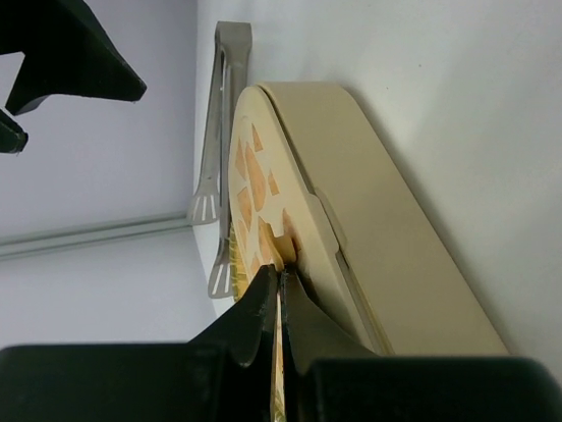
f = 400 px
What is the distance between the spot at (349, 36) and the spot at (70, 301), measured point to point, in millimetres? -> 653 millimetres
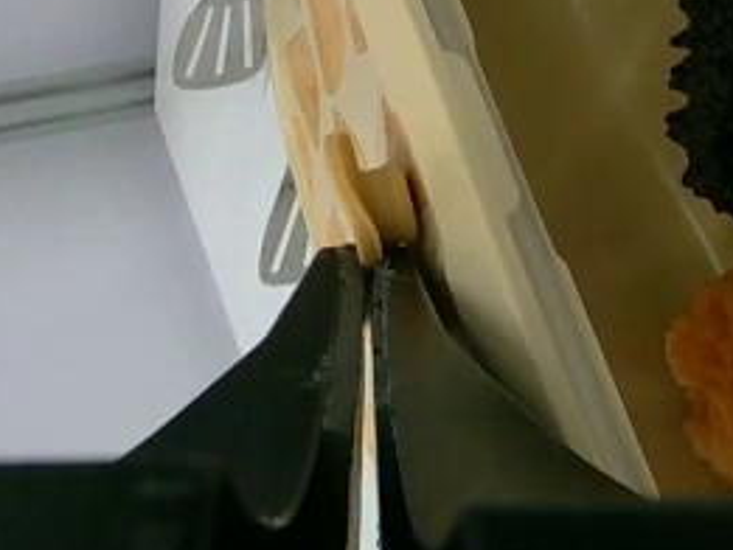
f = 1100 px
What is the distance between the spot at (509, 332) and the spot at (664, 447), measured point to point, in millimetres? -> 103 millimetres
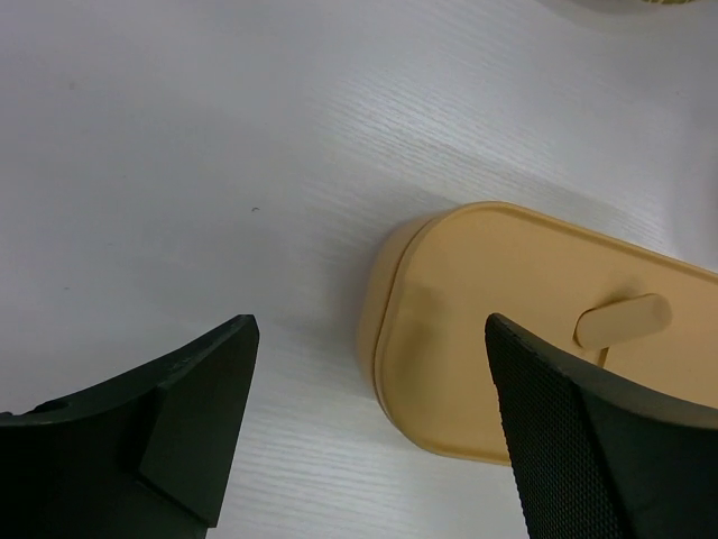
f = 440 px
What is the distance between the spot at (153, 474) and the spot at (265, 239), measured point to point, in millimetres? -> 128 millimetres
